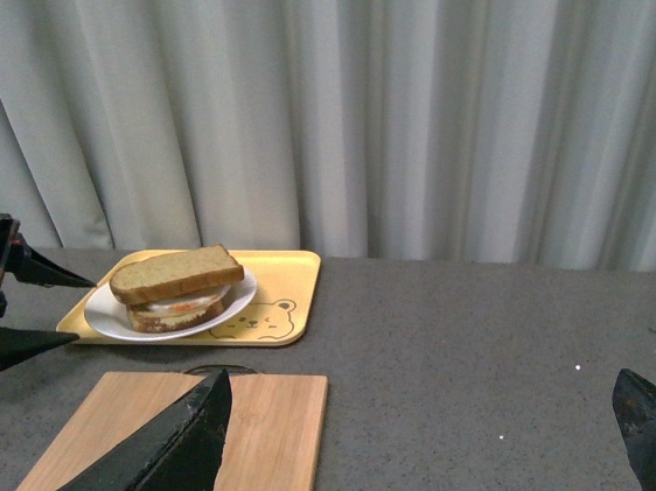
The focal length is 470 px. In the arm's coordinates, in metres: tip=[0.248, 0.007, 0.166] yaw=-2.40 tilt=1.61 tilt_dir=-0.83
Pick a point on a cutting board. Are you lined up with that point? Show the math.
Cutting board: at (257, 446)
Spot straight below the gripper: below the image
Offset right in the image ≈ -0.119 m
Offset up in the image ≈ 0.211 m
Image right, in the arm's axes = (cos(yaw), sin(yaw)) = (cos(-2.40), sin(-2.40)) = (-0.737, -0.675)
Image up, in the arm's axes = (-sin(yaw), cos(yaw)) = (0.675, -0.737)
Move = offset right · image right + offset up · image up = -0.119 · (-0.737, -0.675) + 0.211 · (0.675, -0.737) = (0.230, -0.075) m
New position = tip + move = (0.248, 0.007) + (0.230, -0.075) = (0.478, -0.068) m
Length of the move = √(0.230² + (-0.075)²) = 0.242 m
Lined up (within 0.02 m)? 0.242 ≥ 0.02, so no
